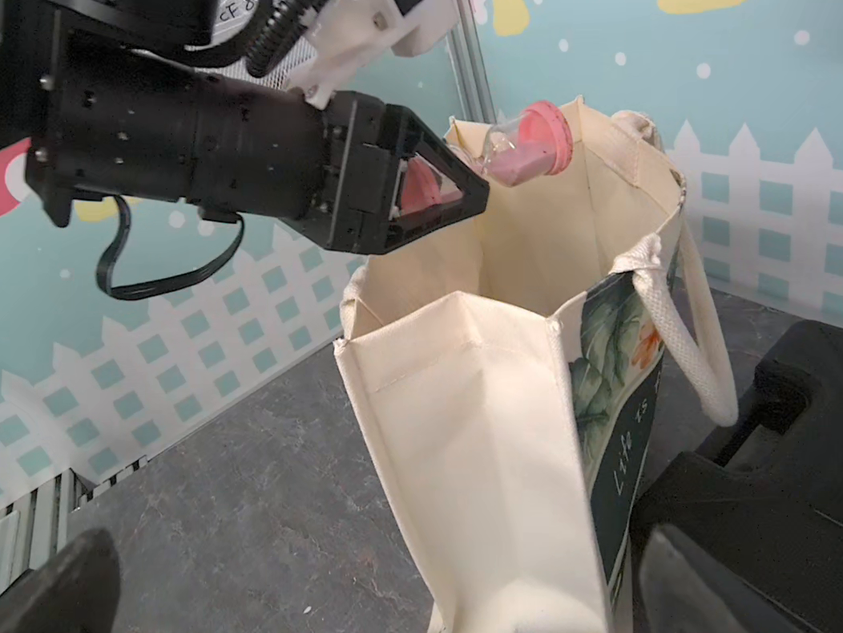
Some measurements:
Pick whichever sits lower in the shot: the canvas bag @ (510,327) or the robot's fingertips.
the robot's fingertips

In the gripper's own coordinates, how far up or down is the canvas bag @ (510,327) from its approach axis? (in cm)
4.5 down

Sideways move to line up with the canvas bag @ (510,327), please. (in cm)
5.6 to the right

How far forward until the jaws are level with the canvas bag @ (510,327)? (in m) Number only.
0.144

